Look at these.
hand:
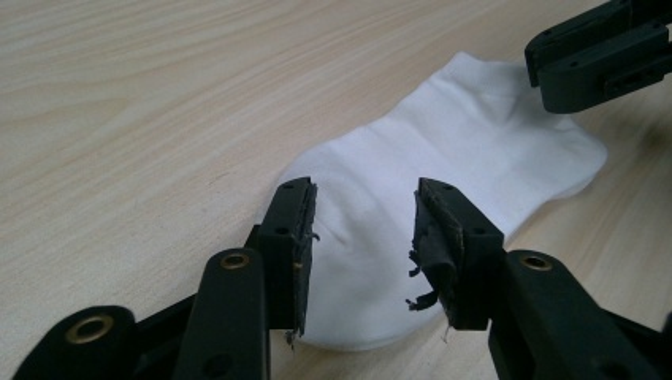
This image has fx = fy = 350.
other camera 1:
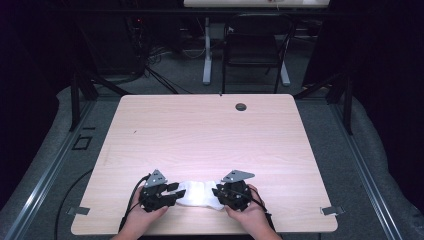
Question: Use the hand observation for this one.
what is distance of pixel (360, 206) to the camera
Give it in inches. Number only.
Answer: 5.3

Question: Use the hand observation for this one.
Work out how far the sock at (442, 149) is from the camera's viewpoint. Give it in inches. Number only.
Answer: 6.6

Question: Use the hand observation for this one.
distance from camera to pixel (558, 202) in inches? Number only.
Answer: 6.8

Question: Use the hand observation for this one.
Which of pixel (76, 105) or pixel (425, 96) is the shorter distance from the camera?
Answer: pixel (76, 105)

